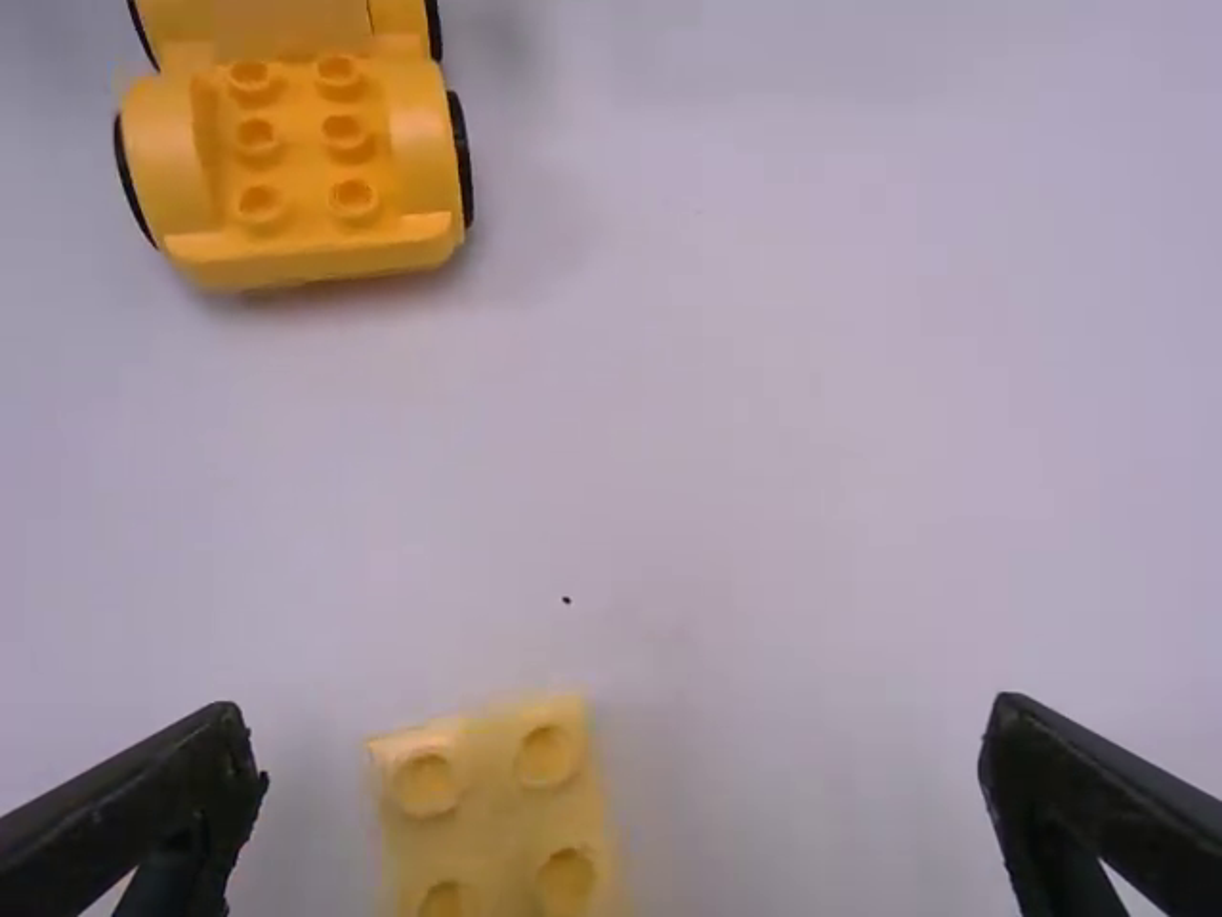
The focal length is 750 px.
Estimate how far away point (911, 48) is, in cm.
21.2
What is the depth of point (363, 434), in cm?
14.4
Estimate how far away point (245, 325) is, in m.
0.15
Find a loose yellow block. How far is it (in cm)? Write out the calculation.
Location: (501, 812)
Opposite edges: (380, 831), (604, 801)
Apparent span = √((604 − 380)² + (831 − 801)²) = 226 px
Actual span ≈ 3.1 cm
Distance from the camera = focal length × actual span / apparent span = 750 × 3.1 / 226 = 10.3 cm
